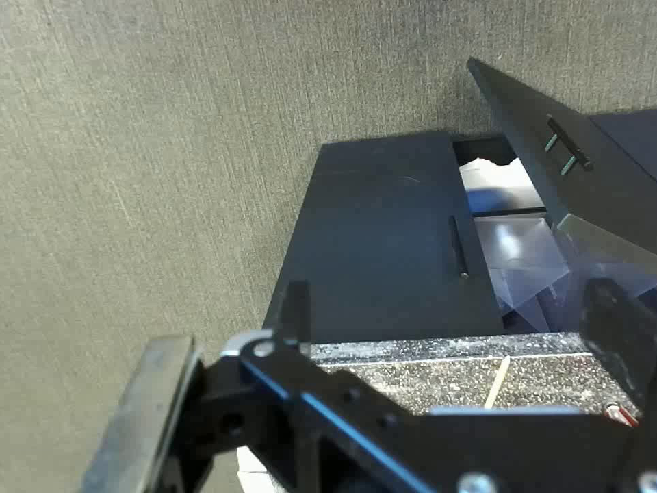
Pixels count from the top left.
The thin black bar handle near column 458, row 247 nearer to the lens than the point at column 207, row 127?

yes

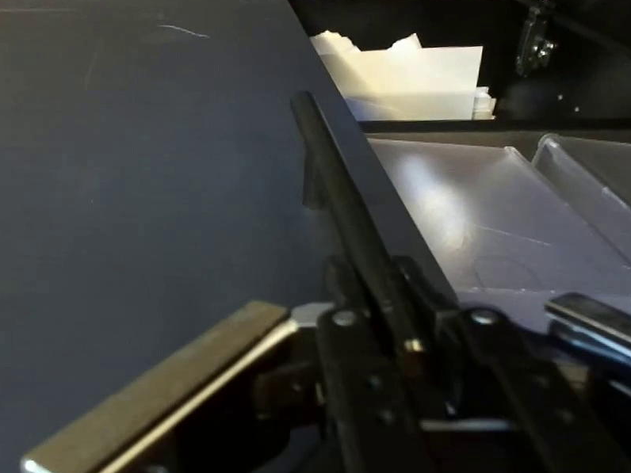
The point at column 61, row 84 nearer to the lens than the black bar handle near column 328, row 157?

no

